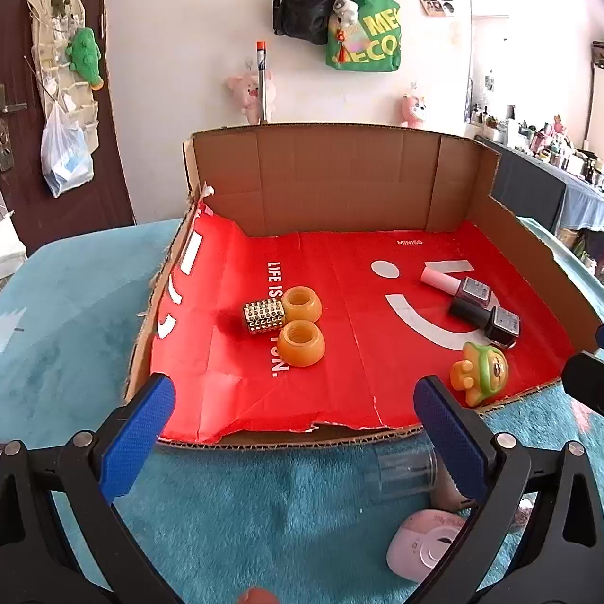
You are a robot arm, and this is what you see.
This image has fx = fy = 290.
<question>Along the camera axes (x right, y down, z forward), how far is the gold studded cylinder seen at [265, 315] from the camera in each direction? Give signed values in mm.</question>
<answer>-22, 16, 226</answer>
